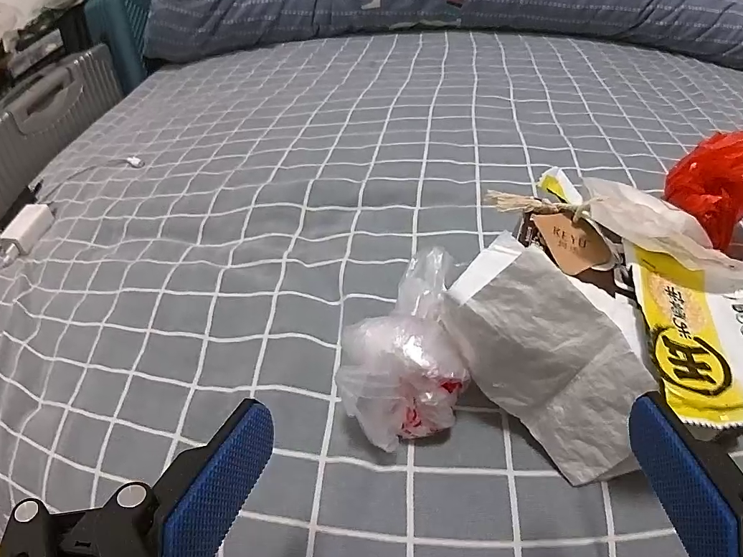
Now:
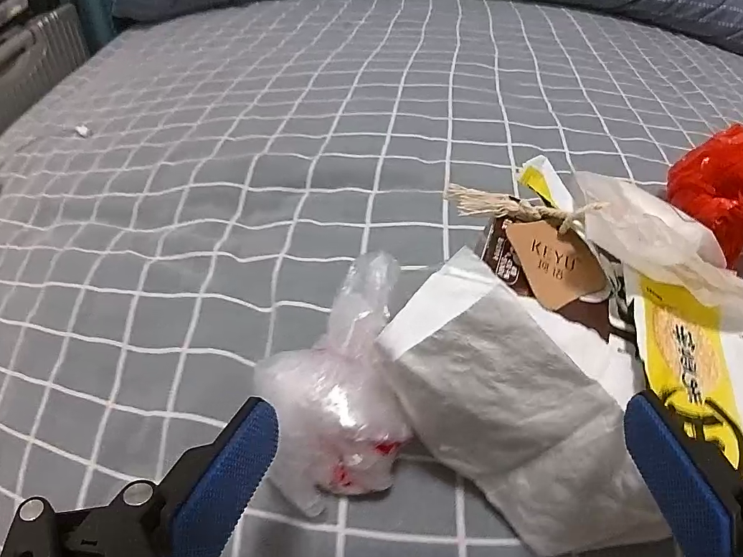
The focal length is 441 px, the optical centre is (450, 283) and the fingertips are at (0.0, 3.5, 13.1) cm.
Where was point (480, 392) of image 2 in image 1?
[522, 325]
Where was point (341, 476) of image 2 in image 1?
[412, 418]
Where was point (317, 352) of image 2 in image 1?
[394, 316]
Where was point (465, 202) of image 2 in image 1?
[500, 202]
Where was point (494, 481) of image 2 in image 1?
[535, 414]
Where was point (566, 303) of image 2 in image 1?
[581, 271]
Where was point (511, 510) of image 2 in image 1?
[550, 441]
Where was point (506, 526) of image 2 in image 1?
[546, 459]
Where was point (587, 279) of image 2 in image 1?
[596, 254]
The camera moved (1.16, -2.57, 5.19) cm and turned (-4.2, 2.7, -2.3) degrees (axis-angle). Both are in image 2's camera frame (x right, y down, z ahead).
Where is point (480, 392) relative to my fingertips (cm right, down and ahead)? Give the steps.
In image 1: (522, 325)
Lens distortion: small
Corrected for the turn = (522, 325) rotated by (4.2, -2.7, 2.3) degrees = (499, 295)
Disparity in y = 295 - 392 = -97 px
Pixels from centre = 295 - 283 = 12 px
Depth = (focal length * move down - pixels from centre * move ahead) / disparity = (441 * (-2.57) - 12 * 5.19) / (-97) = (-1133.37 - 62.28) / (-97) = -1195.65 / (-97) = 12.3 cm
Right of the camera = (x - centre x) * depth / focal length = (480 - 450) * 12.3 / 441 = 0.8 cm
Down from the camera = (y - centre y) * depth / focal length = (392 - 283) * 12.3 / 441 = 3.0 cm
Offset = (right, down, depth) - fingertips = (0.8, 3.0, 12.3) - (0.0, 3.5, 13.1) = (0.8, -0.5, -0.8) cm
Would the fingertips close on that exact spot? yes
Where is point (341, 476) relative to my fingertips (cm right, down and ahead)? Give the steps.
In image 1: (412, 418)
Lens distortion: too large to triangulate
Depth ≈ 15.0 cm
Right of the camera ≈ -4.1 cm
Down from the camera ≈ 7.2 cm
Offset = (right, down, depth) - fingertips = (-4.1, 7.2, 15.0) - (0.0, 3.5, 13.1) = (-4.1, 3.7, 1.9) cm
Would the fingertips close on that exact spot? no
